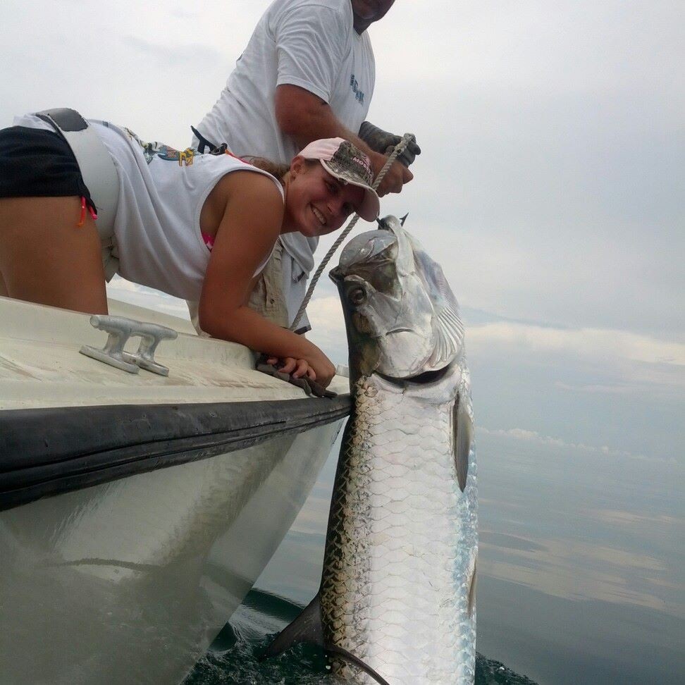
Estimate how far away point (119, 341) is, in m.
1.32
